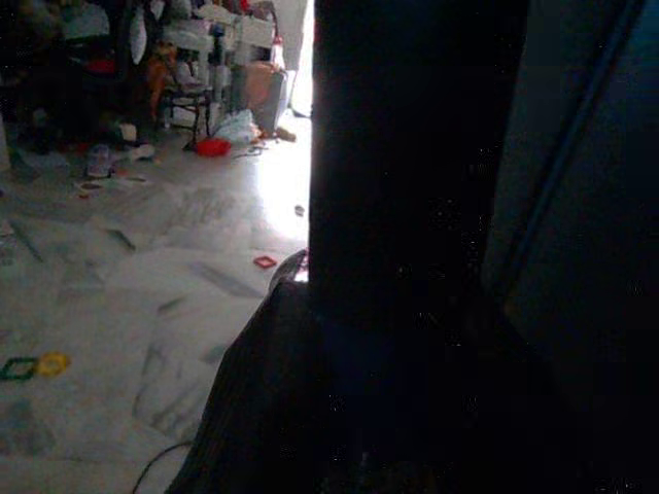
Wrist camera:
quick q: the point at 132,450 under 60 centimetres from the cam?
no
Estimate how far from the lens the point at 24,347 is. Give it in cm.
approx. 106.4 centimetres
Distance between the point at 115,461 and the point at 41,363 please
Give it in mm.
approx. 357 millimetres
